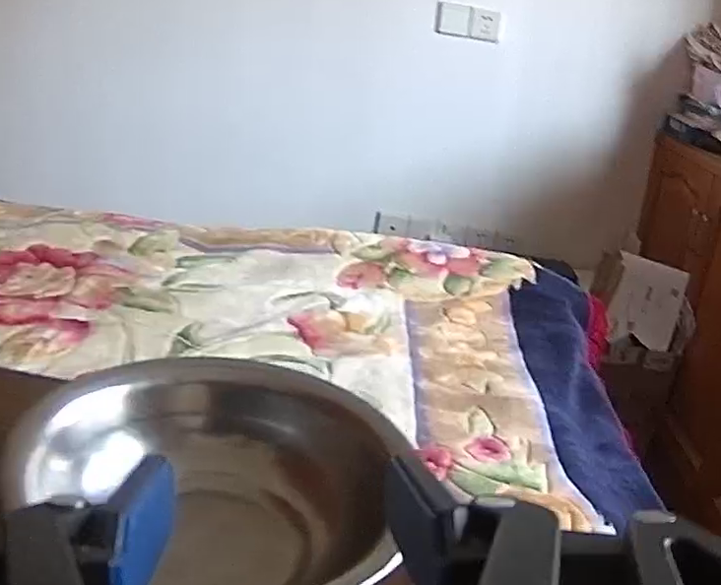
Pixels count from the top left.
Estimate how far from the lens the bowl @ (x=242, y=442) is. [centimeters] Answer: About 22.6 cm from the camera.
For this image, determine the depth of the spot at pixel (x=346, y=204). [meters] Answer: Roughly 1.999 m from the viewpoint.
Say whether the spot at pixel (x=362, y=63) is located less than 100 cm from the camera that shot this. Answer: No.
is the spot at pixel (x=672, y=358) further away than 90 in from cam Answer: No.
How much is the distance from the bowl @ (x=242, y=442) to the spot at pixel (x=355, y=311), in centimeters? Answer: I'd say 82.9 cm.
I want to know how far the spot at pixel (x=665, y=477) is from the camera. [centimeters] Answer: About 160.5 cm from the camera.
